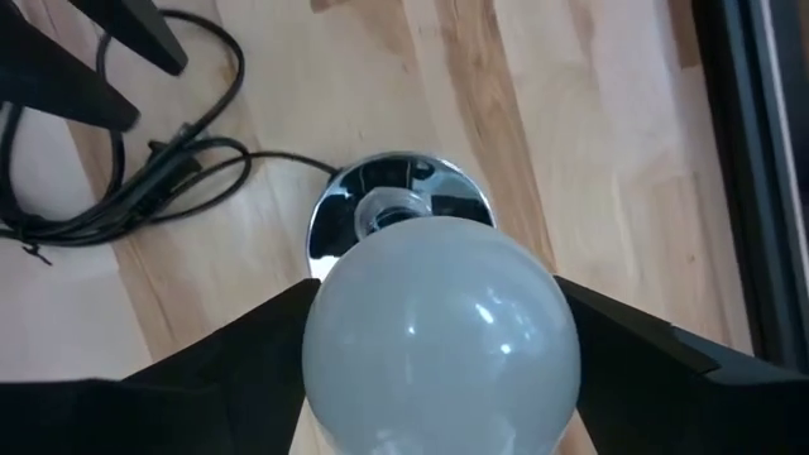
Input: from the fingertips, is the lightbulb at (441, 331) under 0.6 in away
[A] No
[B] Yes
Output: A
